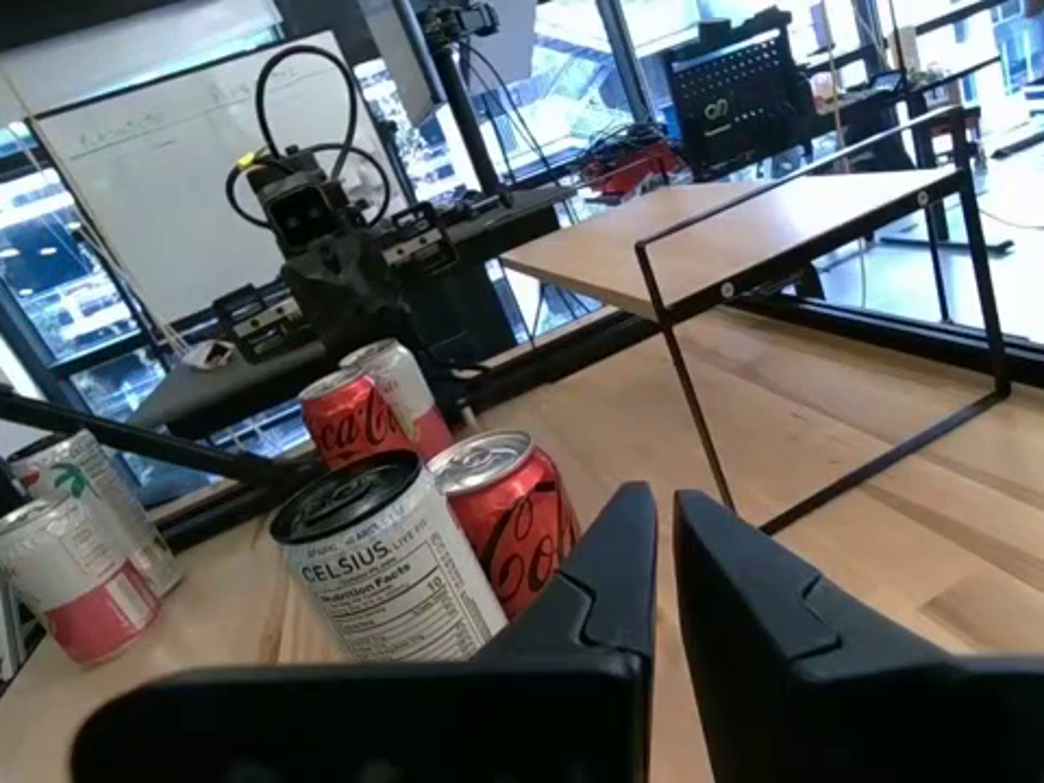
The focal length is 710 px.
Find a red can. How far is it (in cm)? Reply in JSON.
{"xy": [349, 416], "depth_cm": 54.0}
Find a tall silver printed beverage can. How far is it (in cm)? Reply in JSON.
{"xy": [64, 466], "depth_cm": 54.5}
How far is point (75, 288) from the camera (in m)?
2.77
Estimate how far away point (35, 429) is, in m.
0.65
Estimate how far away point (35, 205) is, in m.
2.66
